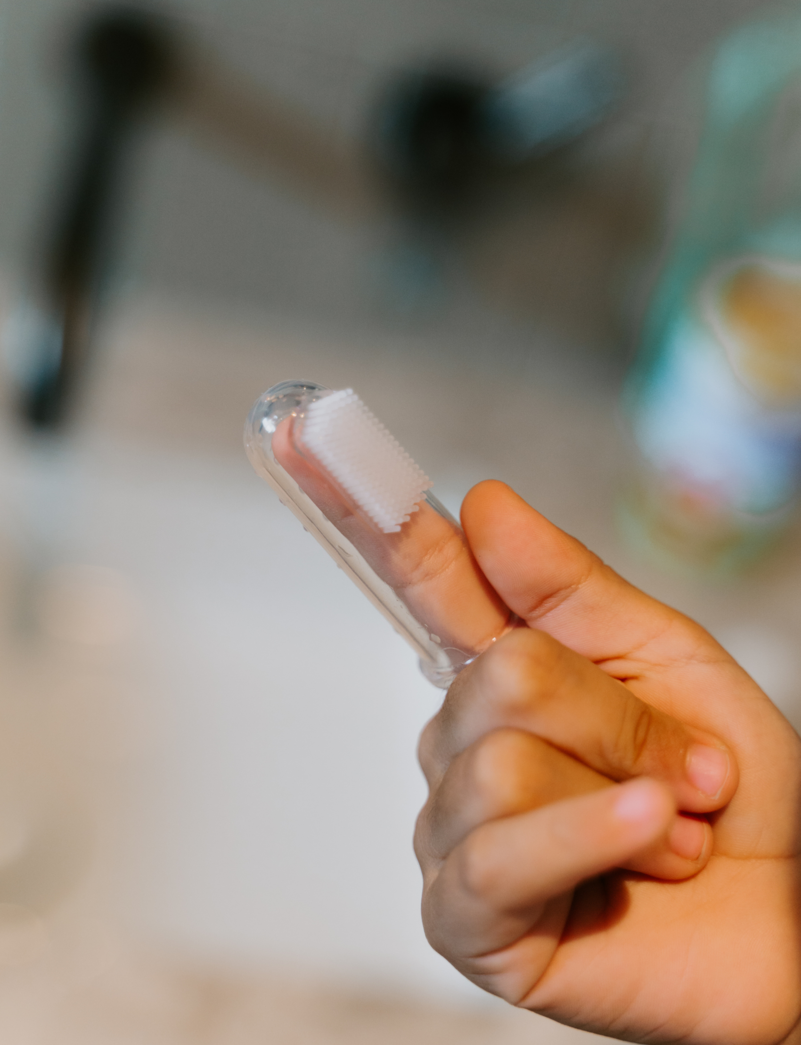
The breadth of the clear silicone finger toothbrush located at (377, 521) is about 2 centimetres.
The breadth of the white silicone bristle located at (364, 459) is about 1 centimetre.
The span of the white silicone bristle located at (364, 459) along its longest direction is 2 centimetres.
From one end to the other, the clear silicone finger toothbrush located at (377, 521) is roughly 5 centimetres.
